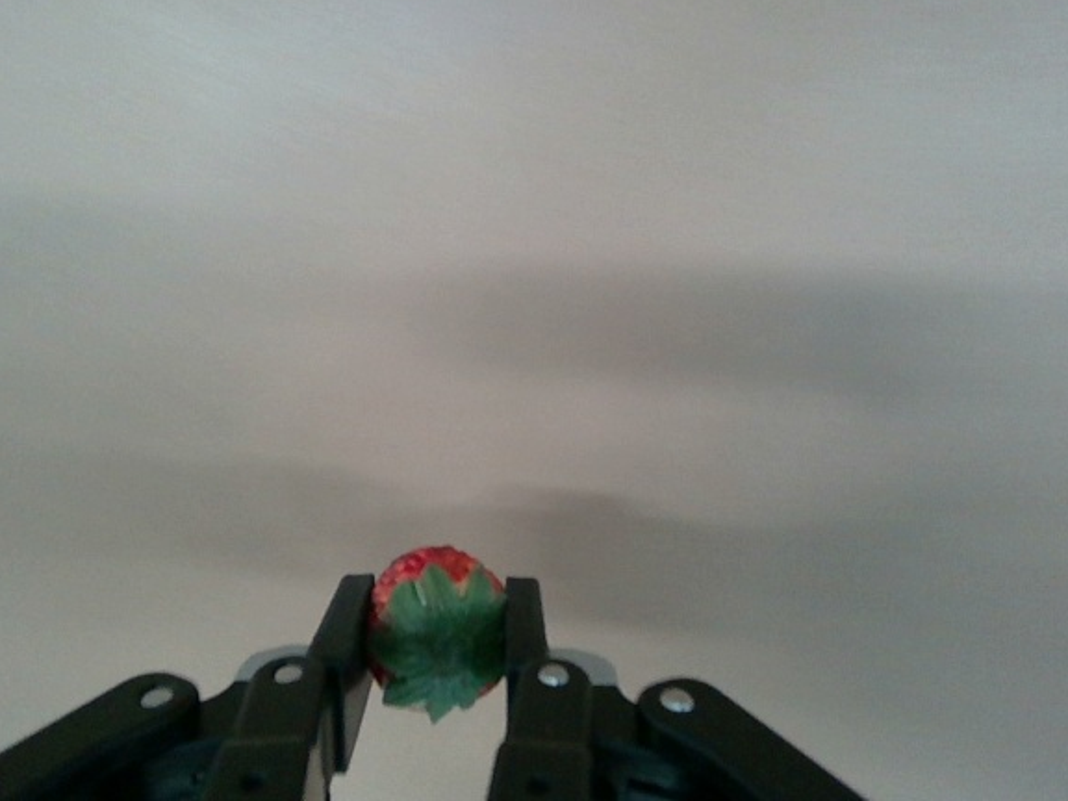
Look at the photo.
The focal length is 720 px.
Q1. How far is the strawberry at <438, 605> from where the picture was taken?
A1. 5 in

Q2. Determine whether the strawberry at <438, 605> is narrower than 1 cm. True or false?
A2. false

